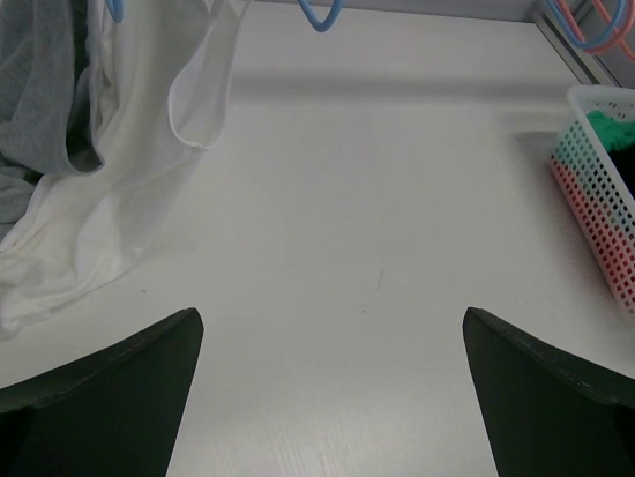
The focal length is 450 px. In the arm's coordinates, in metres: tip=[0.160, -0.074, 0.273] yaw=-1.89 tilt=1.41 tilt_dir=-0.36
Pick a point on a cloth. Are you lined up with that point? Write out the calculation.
Cloth: at (27, 112)
Going straight down, the gripper lands at: (254, 440)
Error right in the image ≈ -0.217 m
Error up in the image ≈ 0.232 m
Image right, in the arm's axes = (cos(yaw), sin(yaw)) = (cos(-1.89), sin(-1.89)) = (-0.314, -0.949)
Image up, in the arm's axes = (-sin(yaw), cos(yaw)) = (0.949, -0.314)
Move = error right × image right + error up × image up = -0.217 × (-0.314, -0.949) + 0.232 × (0.949, -0.314) = (0.288, 0.133) m
Target = tip + move = (0.160, -0.074) + (0.288, 0.133) = (0.448, 0.059) m
Distance to move = √(0.288² + 0.133²) = 0.317 m
Lined up (within 0.02 m)? 0.317 ≥ 0.02, so no
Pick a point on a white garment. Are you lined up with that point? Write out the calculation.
White garment: at (86, 228)
Going straight down, the gripper lands at: (254, 440)
Error right in the image ≈ -0.163 m
Error up in the image ≈ 0.160 m
Image right, in the arm's axes = (cos(yaw), sin(yaw)) = (cos(-1.89), sin(-1.89)) = (-0.314, -0.949)
Image up, in the arm's axes = (-sin(yaw), cos(yaw)) = (0.949, -0.314)
Move = error right × image right + error up × image up = -0.163 × (-0.314, -0.949) + 0.160 × (0.949, -0.314) = (0.203, 0.104) m
Target = tip + move = (0.160, -0.074) + (0.203, 0.104) = (0.363, 0.030) m
Distance to move = √(0.203² + 0.104²) = 0.228 m
Lined up (within 0.02 m)? 0.228 ≥ 0.02, so no
